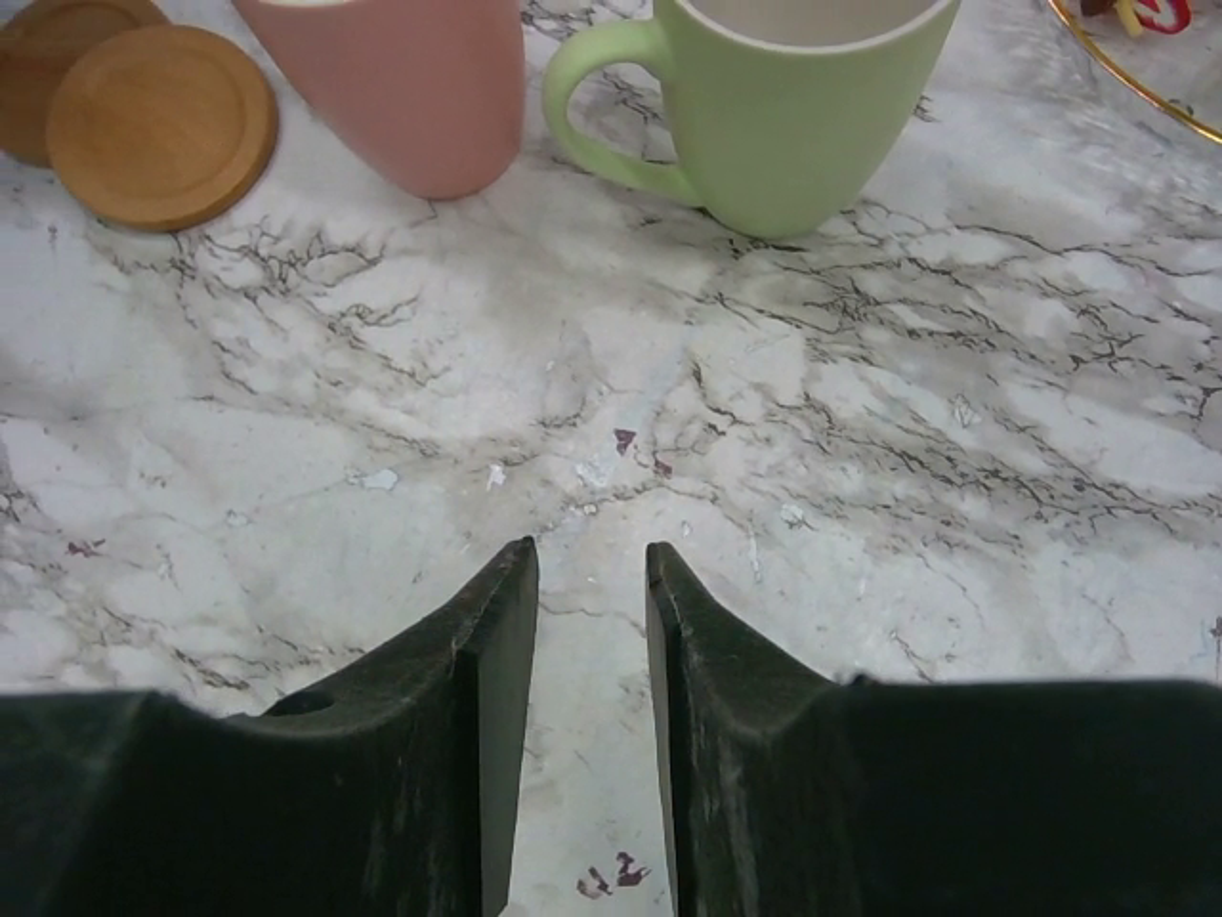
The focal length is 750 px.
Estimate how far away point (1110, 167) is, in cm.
26.9
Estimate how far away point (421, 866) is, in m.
0.066
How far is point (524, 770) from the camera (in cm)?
23.5
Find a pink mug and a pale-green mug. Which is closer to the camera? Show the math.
Pink mug: at (417, 81), depth ≈ 22.3 cm
Pale-green mug: at (791, 96), depth ≈ 18.8 cm
Compare the depths: 18.8 < 22.3
Answer: pale-green mug
